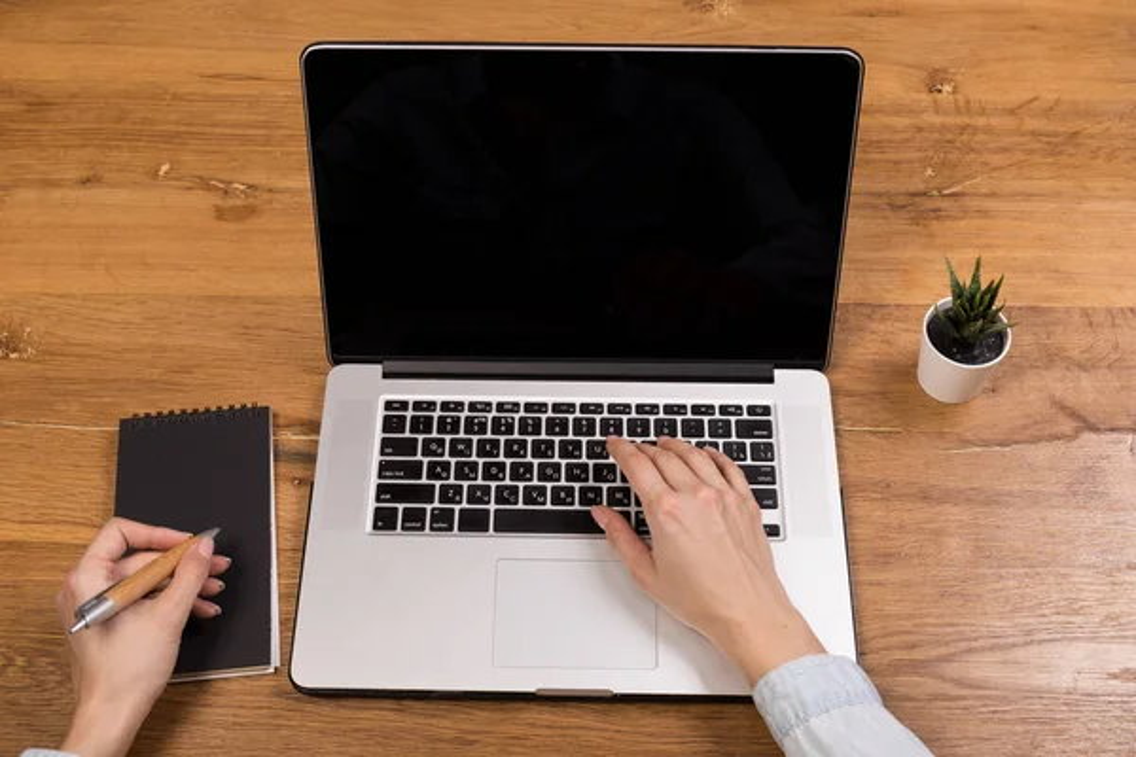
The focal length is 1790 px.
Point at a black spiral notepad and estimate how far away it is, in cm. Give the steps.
Pixel: (201, 500)
Edges: (184, 411), (250, 672)
Size in pixels = sqrt((250 - 184)**2 + (672 - 411)**2) = 269 px
Actual size ~ 18.4 cm
Distance from the camera = focal length * actual size / size in pixels = 1790 * 18.4 / 269 = 122.4 cm
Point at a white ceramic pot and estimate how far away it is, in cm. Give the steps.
Pixel: (949, 369)
Edges: (921, 347), (981, 388)
Size in pixels = sqrt((981 - 921)**2 + (388 - 347)**2) = 73 px
Actual size ~ 5.1 cm
Distance from the camera = focal length * actual size / size in pixels = 1790 * 5.1 / 73 = 125.1 cm
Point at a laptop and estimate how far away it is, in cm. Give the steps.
Pixel: (563, 345)
Edges: (455, 691), (659, 50)
Size in pixels = sqrt((659 - 455)**2 + (691 - 50)**2) = 673 px
Actual size ~ 44.6 cm
Distance from the camera = focal length * actual size / size in pixels = 1790 * 44.6 / 673 = 118.6 cm
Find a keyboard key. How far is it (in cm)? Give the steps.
Pixel: (544, 521)
Edges: (493, 521), (603, 530)
Size in pixels = sqrt((603 - 493)**2 + (530 - 521)**2) = 110 px
Actual size ~ 7.3 cm
Distance from the camera = focal length * actual size / size in pixels = 1790 * 7.3 / 110 = 118.8 cm
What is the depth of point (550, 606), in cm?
116.9
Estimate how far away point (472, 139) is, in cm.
115.5
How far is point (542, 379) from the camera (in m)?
1.247
